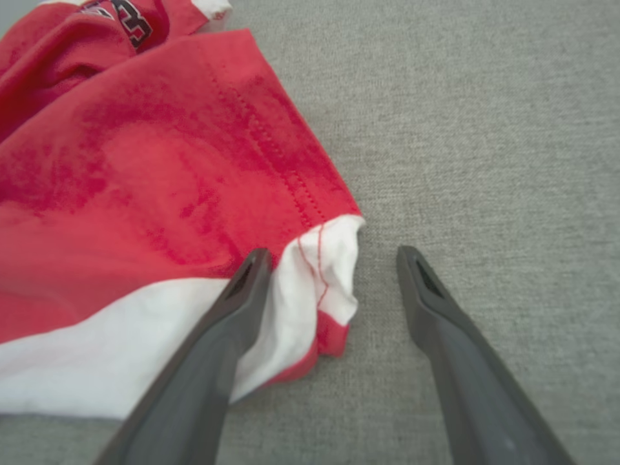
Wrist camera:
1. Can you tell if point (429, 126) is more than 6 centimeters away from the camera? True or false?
true
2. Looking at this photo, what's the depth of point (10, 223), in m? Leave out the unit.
0.129
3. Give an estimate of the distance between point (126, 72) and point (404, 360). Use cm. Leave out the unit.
13.1
